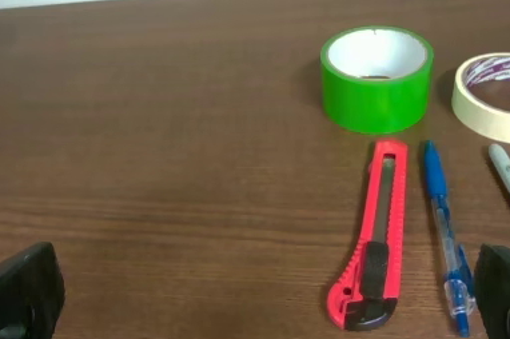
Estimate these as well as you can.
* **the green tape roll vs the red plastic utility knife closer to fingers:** red plastic utility knife
